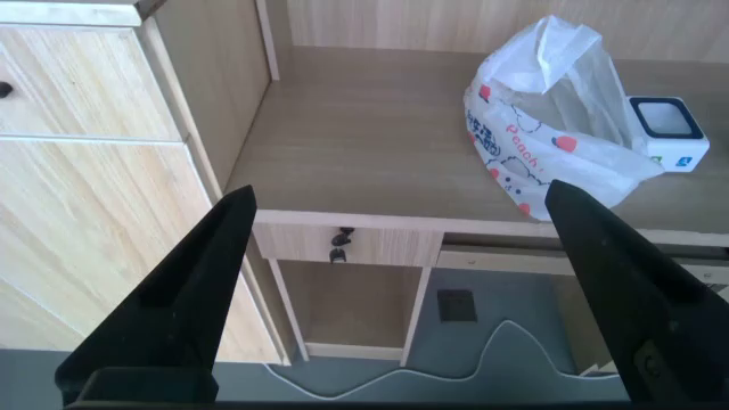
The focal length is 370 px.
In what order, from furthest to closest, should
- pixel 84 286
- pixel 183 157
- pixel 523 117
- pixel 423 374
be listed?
pixel 423 374 > pixel 84 286 > pixel 523 117 > pixel 183 157

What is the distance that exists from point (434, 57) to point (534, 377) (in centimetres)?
85.8

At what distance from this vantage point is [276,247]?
57.0cm

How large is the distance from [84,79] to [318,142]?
29.7 cm

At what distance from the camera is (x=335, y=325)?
3.188ft

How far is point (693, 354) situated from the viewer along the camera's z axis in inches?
2.77

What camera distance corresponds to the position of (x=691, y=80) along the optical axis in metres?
0.704

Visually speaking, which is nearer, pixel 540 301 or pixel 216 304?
pixel 216 304

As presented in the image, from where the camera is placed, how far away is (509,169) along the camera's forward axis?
19.90 inches

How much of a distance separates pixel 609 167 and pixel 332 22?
550mm

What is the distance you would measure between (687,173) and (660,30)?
0.322 meters

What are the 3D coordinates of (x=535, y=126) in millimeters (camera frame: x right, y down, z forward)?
(214, -111, 467)

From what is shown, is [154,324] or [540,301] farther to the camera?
[540,301]

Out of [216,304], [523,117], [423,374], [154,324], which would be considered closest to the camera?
[154,324]

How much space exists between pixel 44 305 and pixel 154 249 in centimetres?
42.1

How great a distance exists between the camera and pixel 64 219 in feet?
1.735

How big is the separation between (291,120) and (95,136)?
0.276m

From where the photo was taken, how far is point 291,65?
0.709 m

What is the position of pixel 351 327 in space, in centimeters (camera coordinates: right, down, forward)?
(-3.4, 29.0, 97.0)

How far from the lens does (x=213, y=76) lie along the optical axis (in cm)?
45.5

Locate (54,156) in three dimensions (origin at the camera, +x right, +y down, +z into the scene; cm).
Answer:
(-36.4, -7.0, 43.5)

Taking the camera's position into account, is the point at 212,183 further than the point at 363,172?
No

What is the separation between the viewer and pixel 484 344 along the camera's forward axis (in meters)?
1.059
